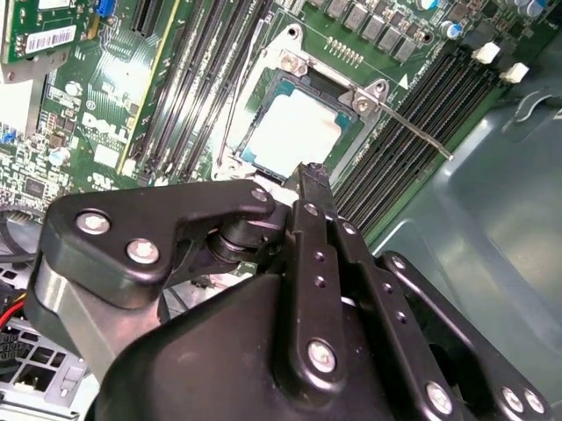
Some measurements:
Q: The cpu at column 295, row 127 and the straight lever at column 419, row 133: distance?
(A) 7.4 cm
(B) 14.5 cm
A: (A) 7.4 cm
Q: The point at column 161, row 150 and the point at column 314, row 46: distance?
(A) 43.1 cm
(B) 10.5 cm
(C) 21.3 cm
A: (B) 10.5 cm
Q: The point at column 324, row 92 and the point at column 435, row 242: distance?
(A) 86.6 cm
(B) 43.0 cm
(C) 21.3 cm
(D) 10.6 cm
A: (D) 10.6 cm
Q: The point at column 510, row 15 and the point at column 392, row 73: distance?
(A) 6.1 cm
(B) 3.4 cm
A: (A) 6.1 cm
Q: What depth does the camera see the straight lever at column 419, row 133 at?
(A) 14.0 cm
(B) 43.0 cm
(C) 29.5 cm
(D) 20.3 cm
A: (D) 20.3 cm
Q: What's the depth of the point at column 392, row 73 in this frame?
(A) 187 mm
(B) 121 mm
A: (A) 187 mm
